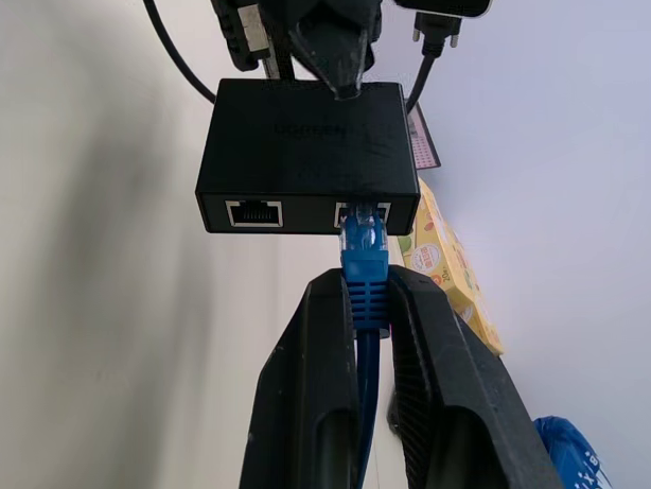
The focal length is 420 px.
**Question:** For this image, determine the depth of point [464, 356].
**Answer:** About 0.065 m

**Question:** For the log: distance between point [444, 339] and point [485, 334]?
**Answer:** About 0.451 m

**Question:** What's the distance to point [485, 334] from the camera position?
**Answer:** About 0.479 m

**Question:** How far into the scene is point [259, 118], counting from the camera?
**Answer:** About 0.123 m

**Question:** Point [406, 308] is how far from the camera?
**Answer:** About 0.080 m

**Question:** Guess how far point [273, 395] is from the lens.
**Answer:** About 0.064 m

